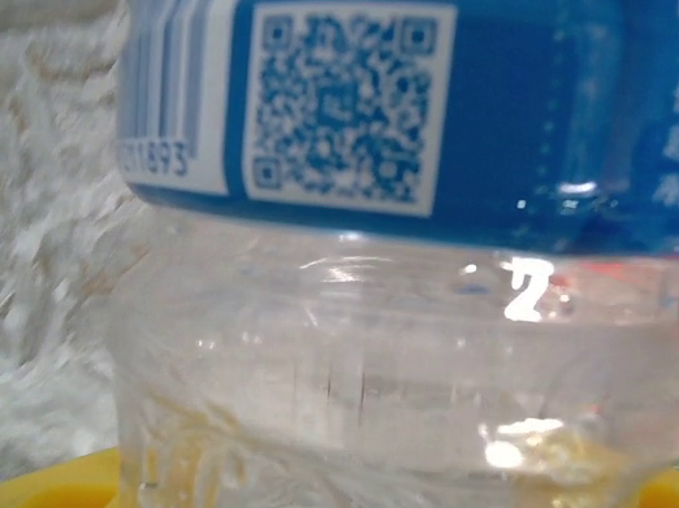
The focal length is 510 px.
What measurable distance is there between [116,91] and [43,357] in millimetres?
148

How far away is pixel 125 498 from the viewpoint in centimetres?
6.7

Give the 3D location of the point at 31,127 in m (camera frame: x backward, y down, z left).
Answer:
(-0.281, -0.069, 0.169)

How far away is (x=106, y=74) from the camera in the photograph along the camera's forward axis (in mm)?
290

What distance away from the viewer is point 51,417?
0.235 meters

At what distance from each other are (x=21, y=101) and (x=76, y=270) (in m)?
0.108

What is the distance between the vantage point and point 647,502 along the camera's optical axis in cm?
6.9

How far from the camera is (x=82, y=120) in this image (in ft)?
0.924

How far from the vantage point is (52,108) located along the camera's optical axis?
11.20 inches

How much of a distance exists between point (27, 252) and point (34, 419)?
0.083m

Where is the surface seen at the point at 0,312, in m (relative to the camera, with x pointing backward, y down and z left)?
(-0.251, 0.029, 0.167)

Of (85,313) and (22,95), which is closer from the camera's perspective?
(85,313)

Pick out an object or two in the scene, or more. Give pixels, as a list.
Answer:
- blue label (445,96)

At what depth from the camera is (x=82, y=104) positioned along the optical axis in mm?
284

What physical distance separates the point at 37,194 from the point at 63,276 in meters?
0.049

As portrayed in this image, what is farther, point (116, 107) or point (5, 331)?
point (116, 107)

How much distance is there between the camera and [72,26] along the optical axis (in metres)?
0.301
